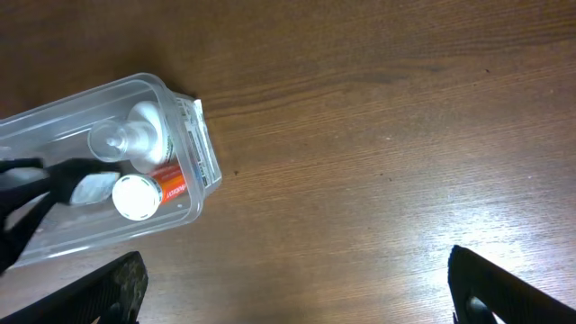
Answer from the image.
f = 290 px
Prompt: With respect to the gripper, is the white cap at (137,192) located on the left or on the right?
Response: left

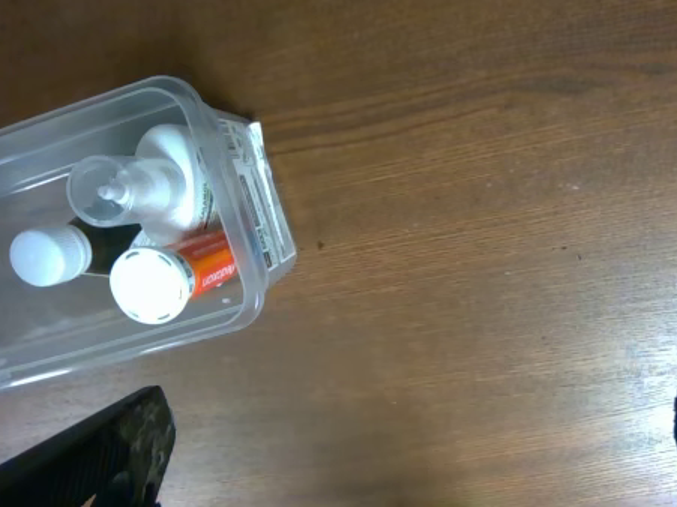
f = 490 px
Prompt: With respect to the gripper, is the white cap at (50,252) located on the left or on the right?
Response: left

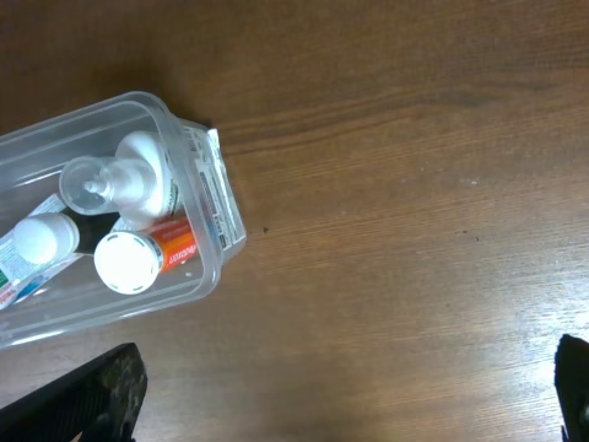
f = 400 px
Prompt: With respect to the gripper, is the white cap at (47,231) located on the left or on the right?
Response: left

